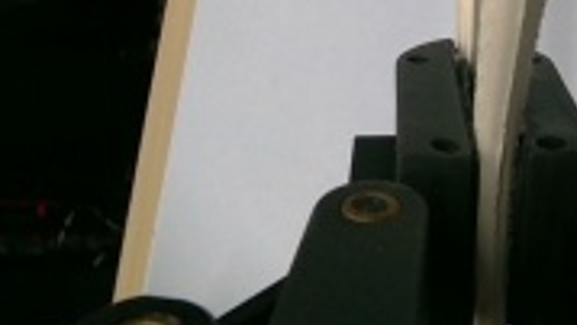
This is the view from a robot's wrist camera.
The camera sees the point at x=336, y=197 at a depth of 8.0 cm.
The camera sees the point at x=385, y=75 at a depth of 26.9 cm.
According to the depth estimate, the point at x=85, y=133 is 165.1 cm from the camera.
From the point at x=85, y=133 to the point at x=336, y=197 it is 163.2 cm.
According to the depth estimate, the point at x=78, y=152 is 165.9 cm from the camera.
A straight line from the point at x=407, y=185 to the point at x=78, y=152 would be 164.1 cm long.
